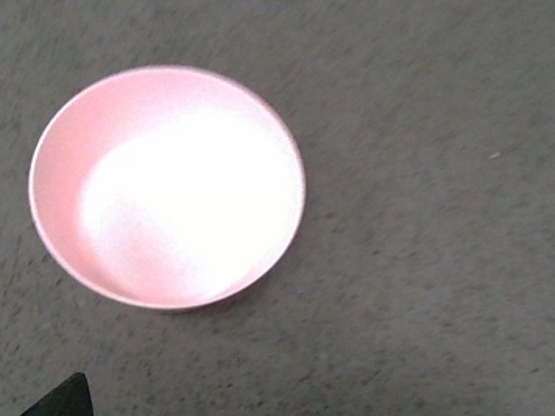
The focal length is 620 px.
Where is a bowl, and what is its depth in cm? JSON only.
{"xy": [169, 186], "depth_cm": 32.5}
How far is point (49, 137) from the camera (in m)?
0.276
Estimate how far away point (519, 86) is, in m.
0.396
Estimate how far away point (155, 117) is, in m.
0.314
